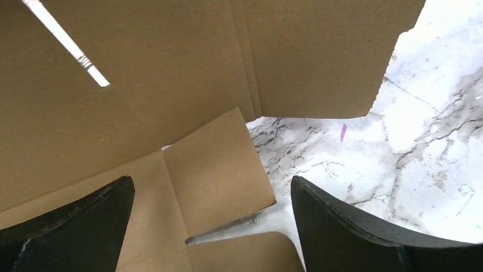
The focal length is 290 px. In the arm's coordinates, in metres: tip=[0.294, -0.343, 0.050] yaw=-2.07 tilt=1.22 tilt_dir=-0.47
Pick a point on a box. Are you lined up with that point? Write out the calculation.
Box: pixel (275, 51)
Going straight down, the gripper lands at: (216, 192)
Offset right in the image: about 0.034 m
Offset up in the image: about 0.054 m
Image right, in the arm's axes = (cos(yaw), sin(yaw)) = (cos(-2.07), sin(-2.07)) = (-0.479, -0.878)
Image up, in the arm's axes = (-sin(yaw), cos(yaw)) = (0.878, -0.479)
Move = offset right * image right + offset up * image up = 0.034 * (-0.479, -0.878) + 0.054 * (0.878, -0.479) = (0.031, -0.056) m
New position = tip + move = (0.294, -0.343) + (0.031, -0.056) = (0.325, -0.399) m
Length of the move = sqrt(0.031^2 + (-0.056)^2) = 0.064 m
Lined up (within 0.02 m)? 0.064 >= 0.02, so no
